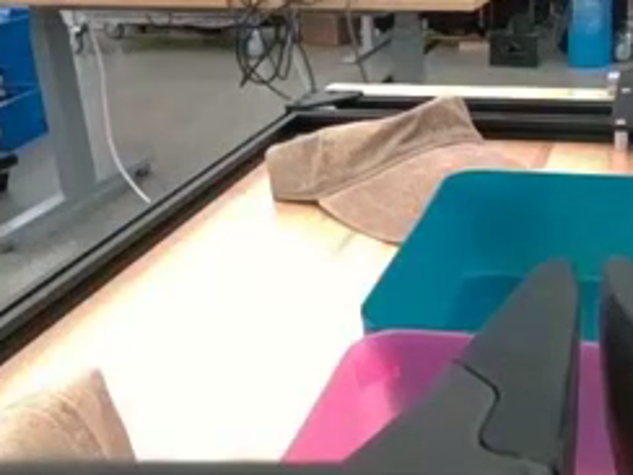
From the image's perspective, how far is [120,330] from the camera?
53.3cm

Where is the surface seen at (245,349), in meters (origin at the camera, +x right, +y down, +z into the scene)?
(-0.036, 0.061, 0.497)

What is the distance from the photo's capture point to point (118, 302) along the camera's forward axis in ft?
1.86

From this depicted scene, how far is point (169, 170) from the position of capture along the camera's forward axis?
326.9cm

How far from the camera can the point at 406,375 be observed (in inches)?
12.83

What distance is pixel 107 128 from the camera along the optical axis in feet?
11.20

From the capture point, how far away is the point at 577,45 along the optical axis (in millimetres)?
3499

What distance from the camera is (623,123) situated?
702 millimetres

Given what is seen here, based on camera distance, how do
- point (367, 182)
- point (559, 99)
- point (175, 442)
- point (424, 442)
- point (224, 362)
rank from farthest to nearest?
point (559, 99) → point (367, 182) → point (224, 362) → point (175, 442) → point (424, 442)

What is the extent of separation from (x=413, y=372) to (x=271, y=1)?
6.485 feet

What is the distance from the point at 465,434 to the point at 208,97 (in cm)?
413.7

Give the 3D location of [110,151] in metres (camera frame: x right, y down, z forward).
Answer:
(-0.753, -0.333, 3.418)

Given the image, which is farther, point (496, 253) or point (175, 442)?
point (496, 253)

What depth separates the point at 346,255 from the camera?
1.946 ft

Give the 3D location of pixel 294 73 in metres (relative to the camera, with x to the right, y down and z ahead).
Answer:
(-0.060, -0.495, 2.590)

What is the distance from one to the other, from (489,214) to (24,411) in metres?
0.29

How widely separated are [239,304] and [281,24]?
6.154 feet

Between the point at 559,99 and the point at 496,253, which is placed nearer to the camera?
the point at 496,253

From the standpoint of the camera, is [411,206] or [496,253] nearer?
[496,253]

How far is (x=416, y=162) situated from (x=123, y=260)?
217 millimetres

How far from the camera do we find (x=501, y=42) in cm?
305.9

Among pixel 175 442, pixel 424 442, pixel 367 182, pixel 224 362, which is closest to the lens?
pixel 424 442

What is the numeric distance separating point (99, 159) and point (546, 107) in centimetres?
279.8
